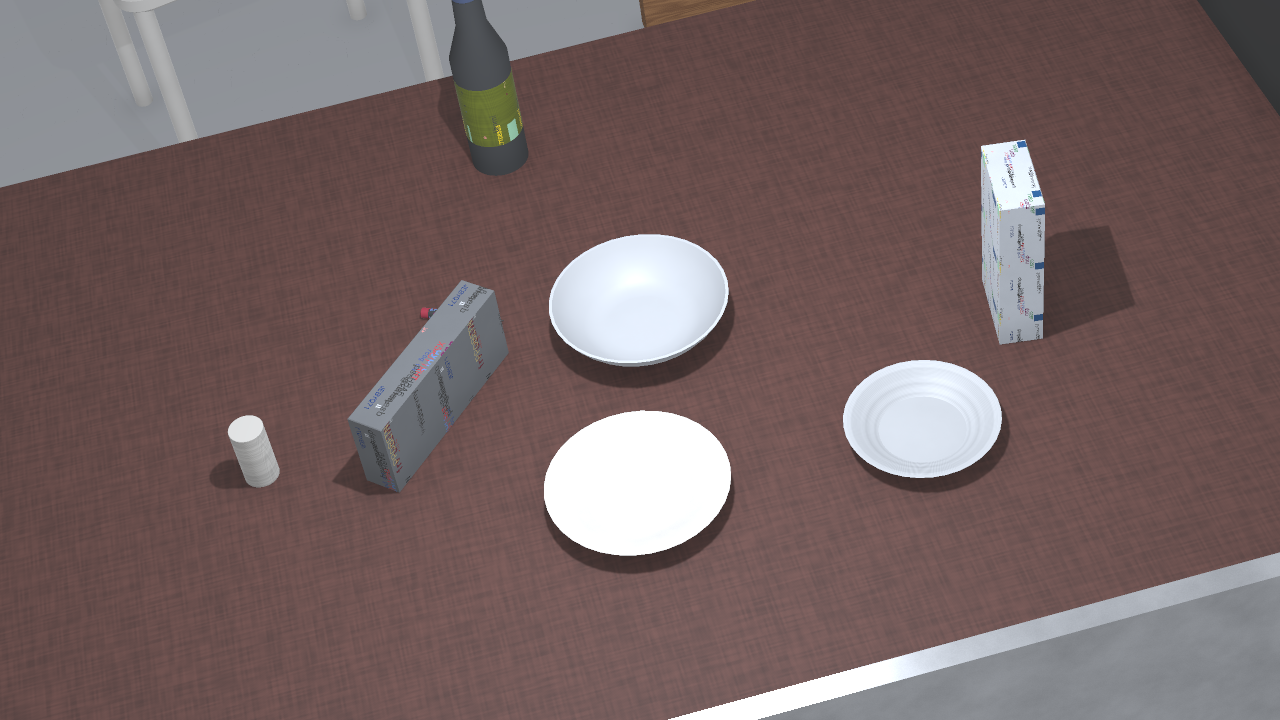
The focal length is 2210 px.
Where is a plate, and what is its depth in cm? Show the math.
Pixel: (922, 418)
Endpoints: (843, 419), (1001, 419)
Apparent size = 1001 − 843 = 158 px
Physical size ≈ 14.1 cm
Depth = focal length × physical size / apparent size = 2210 × 14.1 / 158 = 197.2 cm
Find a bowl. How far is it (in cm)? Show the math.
Pixel: (638, 299)
Endpoints: (549, 311), (727, 289)
Apparent size = √((727 − 549)² + (311 − 289)²) = 179 px
Physical size ≈ 17.2 cm
Depth = focal length × physical size / apparent size = 2210 × 17.2 / 179 = 212.4 cm
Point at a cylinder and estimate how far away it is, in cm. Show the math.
Pixel: (253, 451)
Endpoints: (240, 417), (267, 485)
Apparent size = √((267 − 240)² + (485 − 417)²) = 73 px
Physical size ≈ 7.1 cm
Depth = focal length × physical size / apparent size = 2210 × 7.1 / 73 = 214.9 cm
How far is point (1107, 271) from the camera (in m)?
2.113
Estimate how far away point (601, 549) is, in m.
1.925
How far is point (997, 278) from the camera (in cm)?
201.4
